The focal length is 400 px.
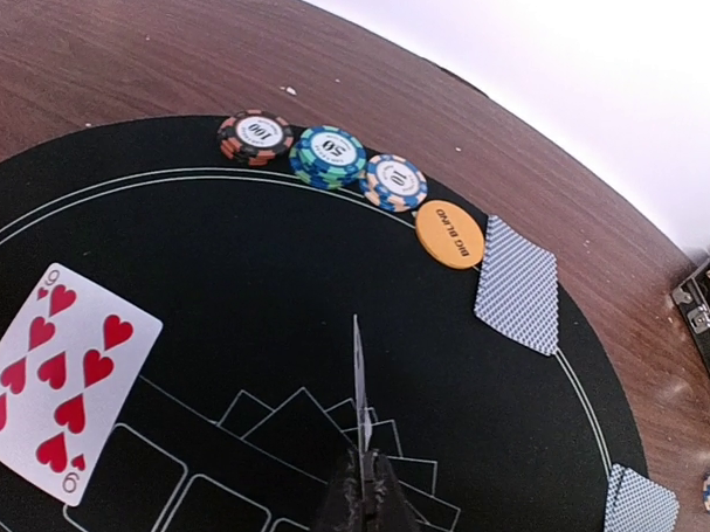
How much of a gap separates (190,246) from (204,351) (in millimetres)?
51

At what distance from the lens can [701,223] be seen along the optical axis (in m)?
0.407

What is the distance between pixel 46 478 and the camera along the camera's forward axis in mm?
100

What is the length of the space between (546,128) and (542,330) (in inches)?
11.57

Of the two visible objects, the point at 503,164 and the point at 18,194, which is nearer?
the point at 18,194

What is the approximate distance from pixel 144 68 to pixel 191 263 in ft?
0.542

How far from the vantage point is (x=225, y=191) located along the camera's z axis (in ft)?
0.645

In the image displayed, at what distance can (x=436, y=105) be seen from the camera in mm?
330

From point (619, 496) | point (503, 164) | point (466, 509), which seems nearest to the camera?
point (466, 509)

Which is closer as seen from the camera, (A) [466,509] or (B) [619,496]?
(A) [466,509]

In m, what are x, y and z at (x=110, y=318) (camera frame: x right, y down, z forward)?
(-0.101, 0.022, 0.142)

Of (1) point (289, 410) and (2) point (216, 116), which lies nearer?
(1) point (289, 410)

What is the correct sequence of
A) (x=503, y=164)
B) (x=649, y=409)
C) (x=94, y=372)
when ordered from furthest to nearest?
(x=503, y=164)
(x=649, y=409)
(x=94, y=372)

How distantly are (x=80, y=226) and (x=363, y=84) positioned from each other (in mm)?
240

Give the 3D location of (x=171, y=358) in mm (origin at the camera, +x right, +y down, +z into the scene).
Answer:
(-74, 37, 146)

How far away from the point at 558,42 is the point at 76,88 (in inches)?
17.30

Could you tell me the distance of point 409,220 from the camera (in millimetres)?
234

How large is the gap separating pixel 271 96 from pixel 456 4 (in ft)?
0.810

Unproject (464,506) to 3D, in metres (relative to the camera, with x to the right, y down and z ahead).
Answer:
(0.050, 0.111, 0.155)

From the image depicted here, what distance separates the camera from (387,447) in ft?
0.521

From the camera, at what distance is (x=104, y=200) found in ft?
0.548

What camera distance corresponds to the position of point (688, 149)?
35.0 cm

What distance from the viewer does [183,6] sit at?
28.5 cm
